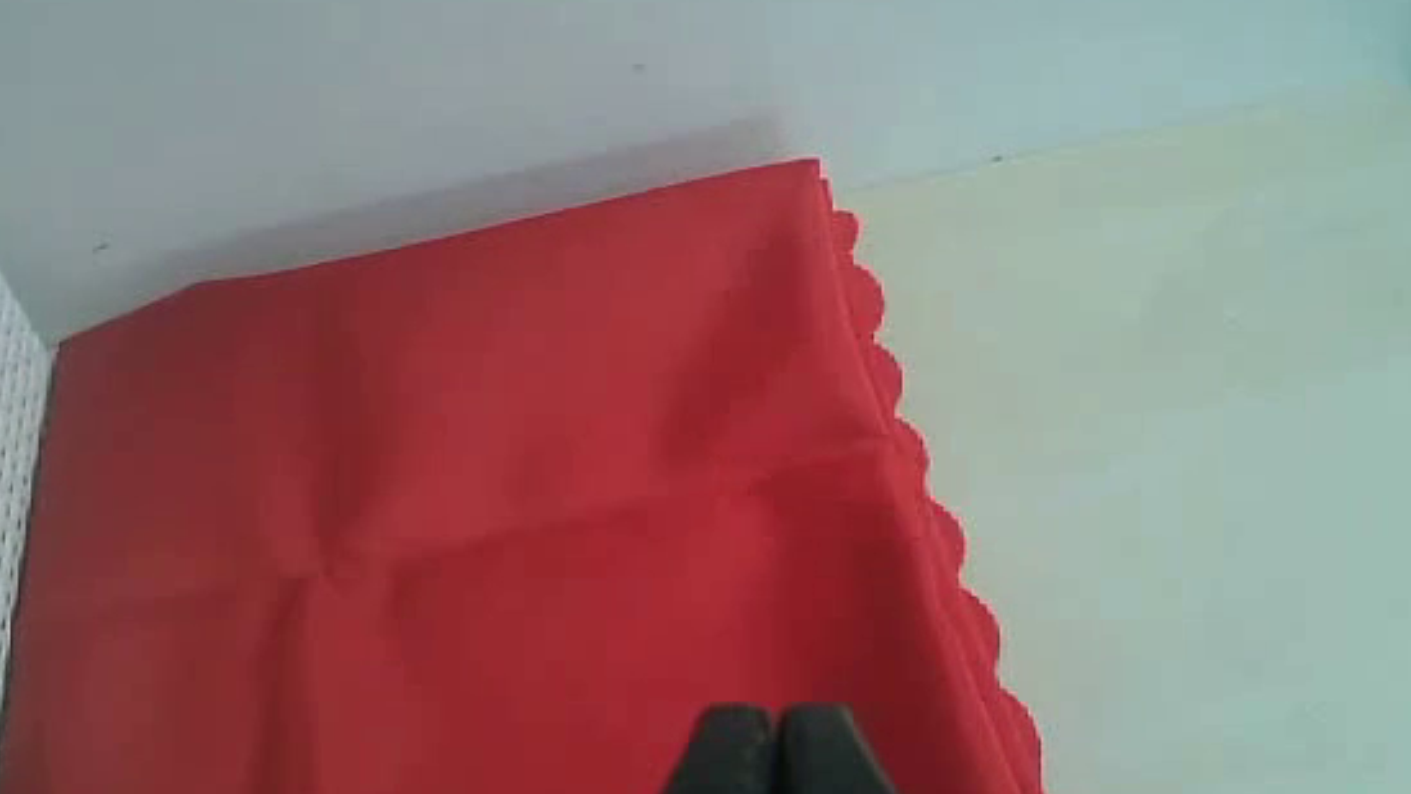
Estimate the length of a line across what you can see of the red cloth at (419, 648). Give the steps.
Actual span ≈ 30.0 cm
Opposite edges: (13, 687), (967, 596)
Apparent span = √((967 - 13)² + (687 - 596)²) = 958 px
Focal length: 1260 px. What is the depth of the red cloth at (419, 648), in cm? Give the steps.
Depth = focal length · actual span / apparent span = 1260 · 30.0 / 958 = 39.5 cm
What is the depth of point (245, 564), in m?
0.423
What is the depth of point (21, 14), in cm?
40.1
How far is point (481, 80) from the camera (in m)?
0.461
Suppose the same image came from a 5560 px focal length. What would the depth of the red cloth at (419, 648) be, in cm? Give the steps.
Depth = focal length · actual span / apparent span = 5560 · 30.0 / 958 = 174.1 cm
